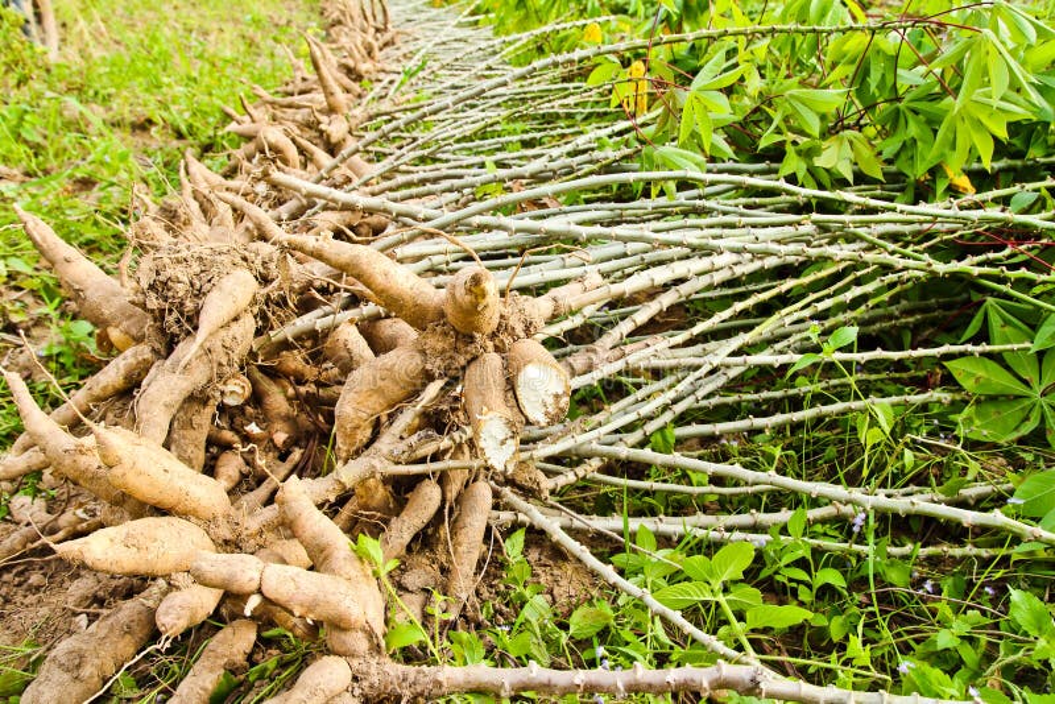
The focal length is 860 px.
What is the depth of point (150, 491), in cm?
97.4
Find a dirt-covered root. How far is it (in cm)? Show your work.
Pixel: (335, 564)
Endpoints: (288, 479), (377, 650)
Size in pixels = √((377 - 288)² + (650 - 479)²) = 193 px
Physical size ≈ 22.0 cm
Depth = focal length × physical size / size in pixels = 860 × 22.0 / 193 = 98.0 cm
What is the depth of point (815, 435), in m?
1.37
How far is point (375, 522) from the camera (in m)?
1.11
